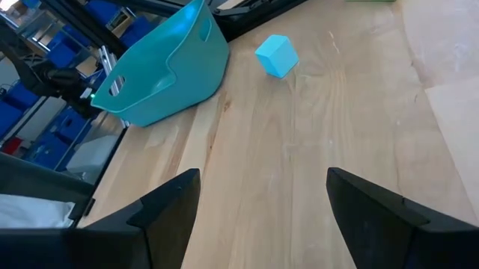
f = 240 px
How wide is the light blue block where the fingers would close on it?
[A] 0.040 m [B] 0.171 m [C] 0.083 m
A
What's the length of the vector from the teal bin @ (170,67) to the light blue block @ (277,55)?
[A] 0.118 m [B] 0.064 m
A
